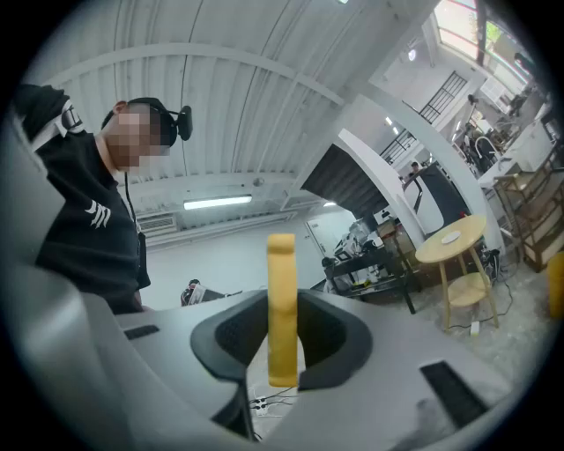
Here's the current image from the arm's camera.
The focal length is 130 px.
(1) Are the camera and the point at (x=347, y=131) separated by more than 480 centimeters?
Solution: Nope.
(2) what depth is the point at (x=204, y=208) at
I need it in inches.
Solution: 97.1 inches.
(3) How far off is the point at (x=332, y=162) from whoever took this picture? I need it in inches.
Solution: 98.6 inches.
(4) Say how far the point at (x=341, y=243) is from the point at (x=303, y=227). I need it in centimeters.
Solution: 255.4 centimeters.
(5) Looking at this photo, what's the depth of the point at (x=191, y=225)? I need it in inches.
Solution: 108.1 inches.
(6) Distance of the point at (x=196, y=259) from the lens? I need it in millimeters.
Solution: 2663 millimeters.
